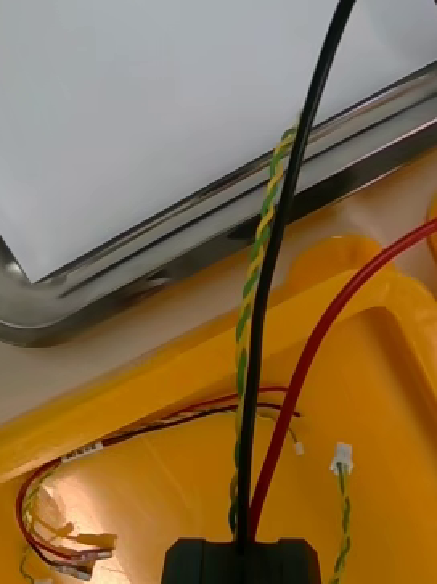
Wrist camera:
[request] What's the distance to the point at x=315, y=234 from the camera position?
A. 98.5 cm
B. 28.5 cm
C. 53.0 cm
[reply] B
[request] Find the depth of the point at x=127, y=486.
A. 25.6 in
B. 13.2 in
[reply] B
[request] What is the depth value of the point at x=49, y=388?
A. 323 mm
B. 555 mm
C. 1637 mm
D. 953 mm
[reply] A
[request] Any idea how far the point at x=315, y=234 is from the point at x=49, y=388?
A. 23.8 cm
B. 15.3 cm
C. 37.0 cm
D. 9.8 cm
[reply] B
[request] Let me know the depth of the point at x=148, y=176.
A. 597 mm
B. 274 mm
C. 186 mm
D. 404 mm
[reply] B
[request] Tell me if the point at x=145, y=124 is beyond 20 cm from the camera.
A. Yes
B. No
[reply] A
